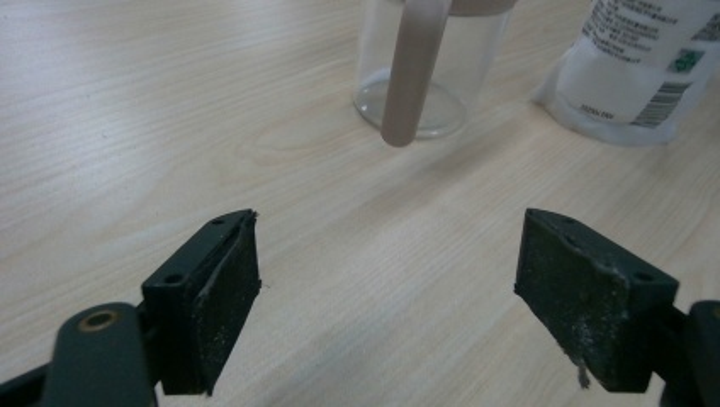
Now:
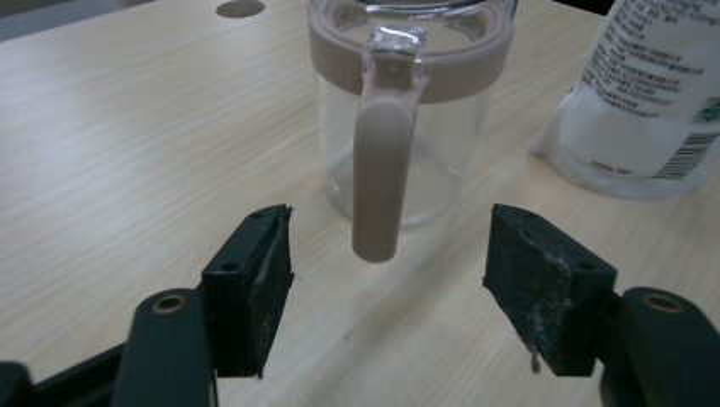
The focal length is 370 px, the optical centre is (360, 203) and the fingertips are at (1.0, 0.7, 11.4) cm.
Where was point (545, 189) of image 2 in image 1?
[540, 128]
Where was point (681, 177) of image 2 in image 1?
[655, 126]
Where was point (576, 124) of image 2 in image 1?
[572, 70]
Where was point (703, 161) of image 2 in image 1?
[674, 114]
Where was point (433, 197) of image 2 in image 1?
[446, 119]
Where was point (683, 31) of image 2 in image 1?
out of view
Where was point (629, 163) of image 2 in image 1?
[612, 107]
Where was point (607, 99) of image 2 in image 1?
[600, 45]
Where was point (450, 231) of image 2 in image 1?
[458, 145]
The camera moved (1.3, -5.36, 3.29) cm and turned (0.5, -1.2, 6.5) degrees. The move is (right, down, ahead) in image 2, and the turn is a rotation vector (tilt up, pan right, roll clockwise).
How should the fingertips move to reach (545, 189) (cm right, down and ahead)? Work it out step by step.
In image 1: (540, 128)
Lens distortion: small
Without the rotation = (540, 128) rotated by (-0.5, 1.2, -6.5) degrees = (540, 110)
Parallax in y = 110 - 189 = -79 px
Pixels from centre = 110 - 203 = -93 px
Depth = (focal length × move down - pixels from centre × move ahead) / parallax = (370 × (-5.36) - (-93) × 3.29) / (-79) = (-1983.2 - (-305.97)) / (-79) = -1677.23 / (-79) = 21.2 cm
Right of the camera ≈ 10.8 cm
Down from the camera ≈ -0.8 cm
From the fingertips = (right, down, depth) - fingertips = (10.8, -0.8, 21.2) - (1.0, 0.7, 11.4) = (9.8, -1.5, 9.8) cm
Between the fingers? no
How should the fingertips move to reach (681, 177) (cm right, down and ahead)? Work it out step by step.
In image 1: (655, 126)
Lens distortion: small
Without the rotation = (655, 126) rotated by (-0.5, 1.2, -6.5) degrees = (657, 94)
Parallax in y = 94 - 177 = -83 px
Pixels from centre = 94 - 203 = -109 px
Depth = (focal length × move down - pixels from centre × move ahead) / parallax = (370 × (-5.36) - (-109) × 3.29) / (-83) = (-1983.2 - (-358.61)) / (-83) = -1624.59 / (-83) = 19.6 cm
Right of the camera ≈ 17.3 cm
Down from the camera ≈ -1.4 cm
From the fingertips = (right, down, depth) - fingertips = (17.3, -1.4, 19.6) - (1.0, 0.7, 11.4) = (16.3, -2.1, 8.2) cm
Between the fingers? no
